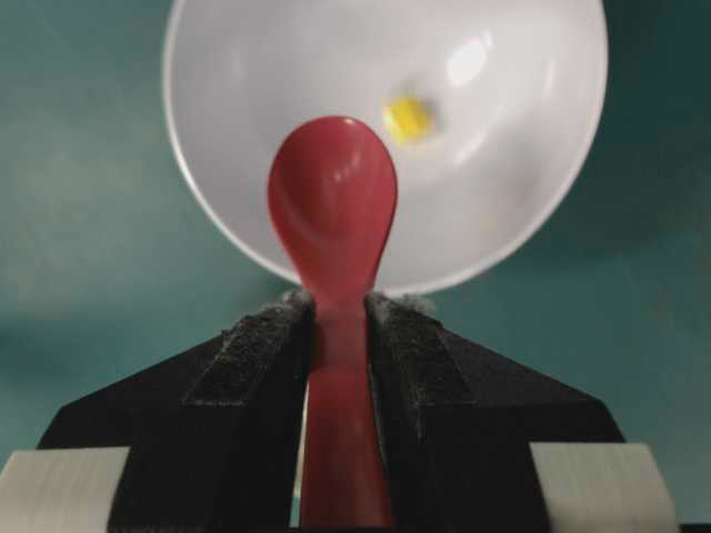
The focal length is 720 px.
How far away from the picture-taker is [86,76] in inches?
13.04

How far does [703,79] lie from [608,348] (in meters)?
0.11

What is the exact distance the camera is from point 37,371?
38.3cm

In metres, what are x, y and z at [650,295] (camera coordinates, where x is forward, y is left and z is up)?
(0.286, -0.119, -0.007)

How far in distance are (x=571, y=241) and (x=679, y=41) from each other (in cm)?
8.3

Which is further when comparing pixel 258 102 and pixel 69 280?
pixel 69 280

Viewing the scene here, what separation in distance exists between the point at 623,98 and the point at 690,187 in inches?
1.65

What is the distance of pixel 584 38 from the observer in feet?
0.73

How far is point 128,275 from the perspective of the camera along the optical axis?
1.156 ft

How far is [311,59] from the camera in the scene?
28.1cm

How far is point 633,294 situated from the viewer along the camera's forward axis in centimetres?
28.8

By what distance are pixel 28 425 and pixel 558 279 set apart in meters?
0.29

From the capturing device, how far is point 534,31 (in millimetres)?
253

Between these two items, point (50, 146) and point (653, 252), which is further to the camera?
point (50, 146)

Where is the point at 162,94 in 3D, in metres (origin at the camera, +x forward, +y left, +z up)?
(0.323, 0.085, 0.082)

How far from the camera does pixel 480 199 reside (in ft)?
0.87

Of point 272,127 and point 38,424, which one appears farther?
point 38,424
